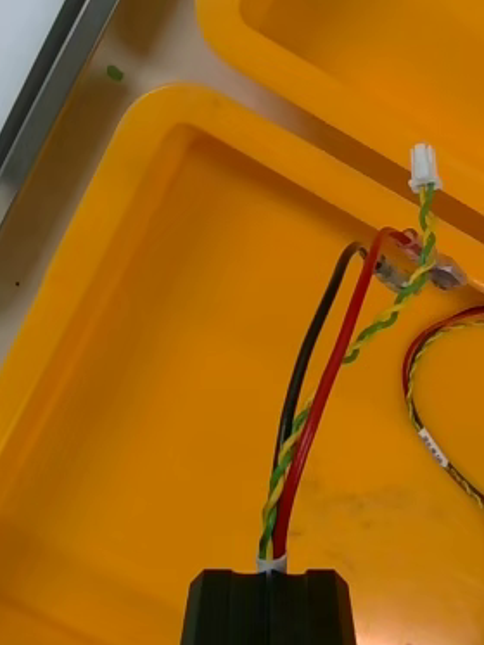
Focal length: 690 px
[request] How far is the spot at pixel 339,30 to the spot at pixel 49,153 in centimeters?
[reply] 14.4 cm
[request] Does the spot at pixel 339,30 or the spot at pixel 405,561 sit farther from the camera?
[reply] the spot at pixel 405,561
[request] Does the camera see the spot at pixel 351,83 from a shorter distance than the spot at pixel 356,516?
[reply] yes
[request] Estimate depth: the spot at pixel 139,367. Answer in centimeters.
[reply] 34.0 cm
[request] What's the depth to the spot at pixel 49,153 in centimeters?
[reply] 31.4 cm
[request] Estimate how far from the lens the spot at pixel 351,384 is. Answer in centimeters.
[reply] 33.7 cm
